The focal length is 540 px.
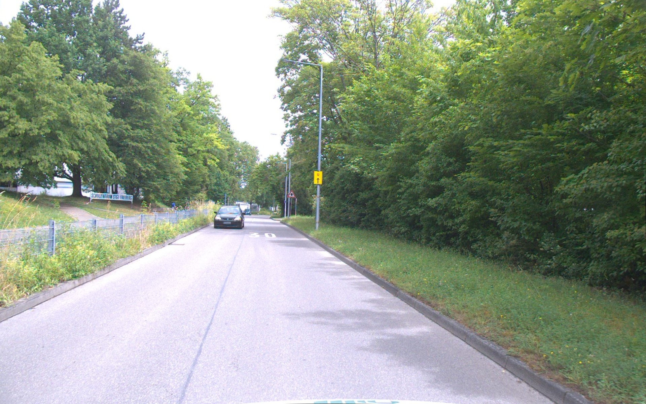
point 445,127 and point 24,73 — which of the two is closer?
point 445,127

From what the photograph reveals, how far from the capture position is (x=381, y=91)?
20247 millimetres

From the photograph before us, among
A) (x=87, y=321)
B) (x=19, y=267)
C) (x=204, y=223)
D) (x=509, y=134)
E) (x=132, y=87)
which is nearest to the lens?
(x=87, y=321)

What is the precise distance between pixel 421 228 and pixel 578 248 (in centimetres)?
924

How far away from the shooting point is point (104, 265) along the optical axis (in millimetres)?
11202

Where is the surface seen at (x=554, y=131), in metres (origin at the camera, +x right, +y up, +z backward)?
(3.74, 1.06, -8.99)

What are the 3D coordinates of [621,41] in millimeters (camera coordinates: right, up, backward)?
(3970, 2031, -7360)

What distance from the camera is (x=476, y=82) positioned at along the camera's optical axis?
1511cm

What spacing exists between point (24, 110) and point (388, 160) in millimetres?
25801

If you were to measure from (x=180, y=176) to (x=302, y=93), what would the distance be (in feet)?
83.7

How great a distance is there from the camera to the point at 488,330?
6.04 m

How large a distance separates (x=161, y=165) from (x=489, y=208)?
47.3 m

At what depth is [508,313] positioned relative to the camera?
6.41 metres

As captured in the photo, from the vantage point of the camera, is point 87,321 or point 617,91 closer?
point 87,321

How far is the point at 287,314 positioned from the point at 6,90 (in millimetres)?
35138

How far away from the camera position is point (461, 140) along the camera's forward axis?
13835mm

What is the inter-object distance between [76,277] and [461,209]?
8.98 meters

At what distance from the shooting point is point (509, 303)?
656 centimetres

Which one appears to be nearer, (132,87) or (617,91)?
(617,91)

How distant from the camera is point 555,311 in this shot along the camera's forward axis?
597 centimetres

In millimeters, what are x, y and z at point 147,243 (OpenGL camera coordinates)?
(-5523, -1302, -16566)

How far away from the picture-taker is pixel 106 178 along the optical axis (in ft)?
141

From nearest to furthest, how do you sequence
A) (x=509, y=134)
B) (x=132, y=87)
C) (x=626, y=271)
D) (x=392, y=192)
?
(x=626, y=271)
(x=509, y=134)
(x=392, y=192)
(x=132, y=87)
